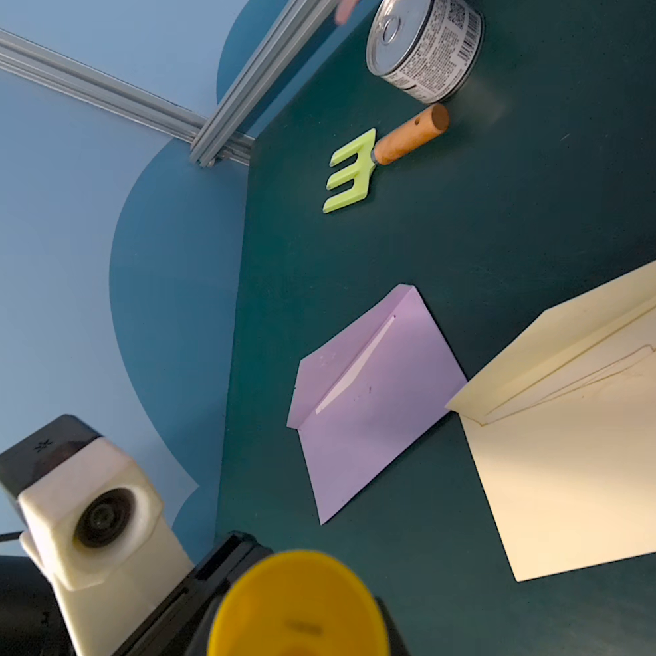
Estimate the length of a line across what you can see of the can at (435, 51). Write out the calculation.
Actual span ≈ 9.2 cm
Edges: (366, 51), (476, 51)
Span in the image = 476 - 366 = 110 px
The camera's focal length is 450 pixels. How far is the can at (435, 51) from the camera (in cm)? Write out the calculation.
Depth = focal length * actual span / span in the image = 450 * 9.2 / 110 = 37.6 cm
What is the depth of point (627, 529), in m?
0.24
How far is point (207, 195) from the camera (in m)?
0.75
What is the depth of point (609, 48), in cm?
28.1
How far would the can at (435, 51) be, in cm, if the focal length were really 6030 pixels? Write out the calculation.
Depth = focal length * actual span / span in the image = 6030 * 9.2 / 110 = 504.3 cm
